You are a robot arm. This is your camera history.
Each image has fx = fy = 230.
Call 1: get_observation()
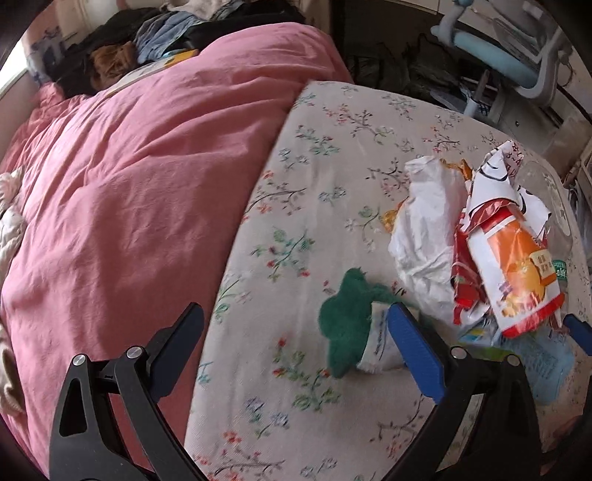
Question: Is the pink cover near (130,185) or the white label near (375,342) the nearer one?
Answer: The white label

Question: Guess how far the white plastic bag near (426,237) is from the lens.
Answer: 5.2 inches

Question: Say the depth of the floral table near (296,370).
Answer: 4.8 inches

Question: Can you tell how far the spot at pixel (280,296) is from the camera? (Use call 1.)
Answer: 5.7 inches

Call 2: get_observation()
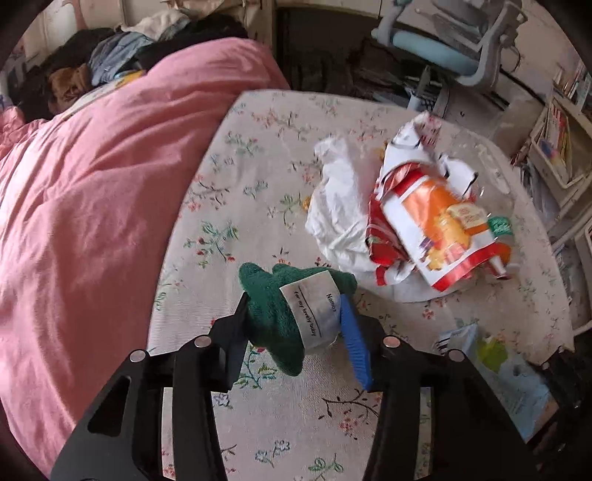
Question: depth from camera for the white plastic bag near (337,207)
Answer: 6.2 inches

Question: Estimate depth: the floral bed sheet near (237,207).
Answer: 7.2 inches

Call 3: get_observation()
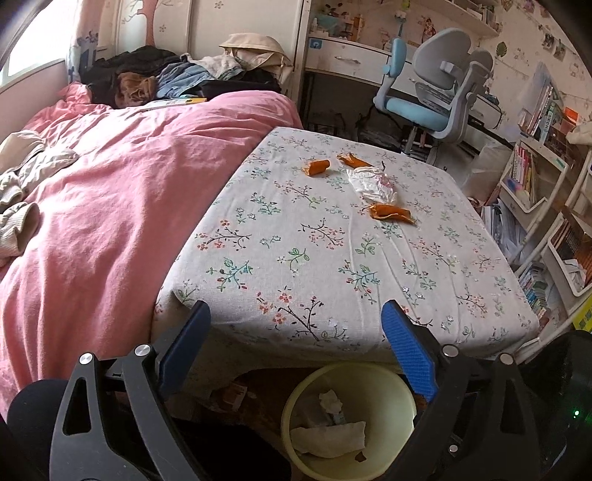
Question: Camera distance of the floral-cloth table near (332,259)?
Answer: 9.6 inches

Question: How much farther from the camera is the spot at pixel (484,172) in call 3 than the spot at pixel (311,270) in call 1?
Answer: 22.8 inches

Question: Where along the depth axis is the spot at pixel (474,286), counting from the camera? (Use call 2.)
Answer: 6.1 inches

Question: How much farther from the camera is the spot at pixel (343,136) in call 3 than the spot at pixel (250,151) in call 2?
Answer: 46.3 inches

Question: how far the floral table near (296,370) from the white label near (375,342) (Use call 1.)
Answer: 2.0 inches

